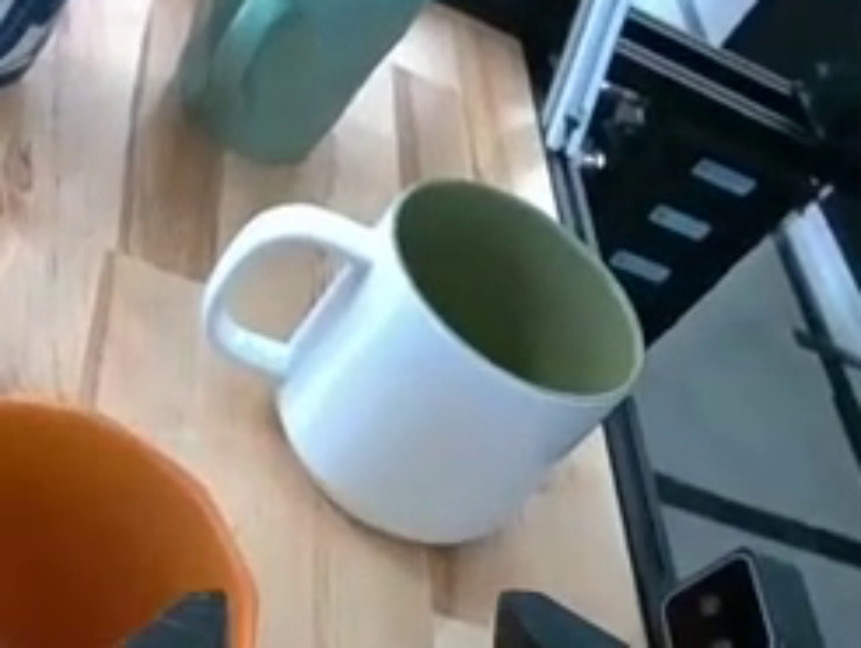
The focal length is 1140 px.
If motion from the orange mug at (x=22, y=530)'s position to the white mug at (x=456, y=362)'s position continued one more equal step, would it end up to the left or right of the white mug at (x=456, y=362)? right
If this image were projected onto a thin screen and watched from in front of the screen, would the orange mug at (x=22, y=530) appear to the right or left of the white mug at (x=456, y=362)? left
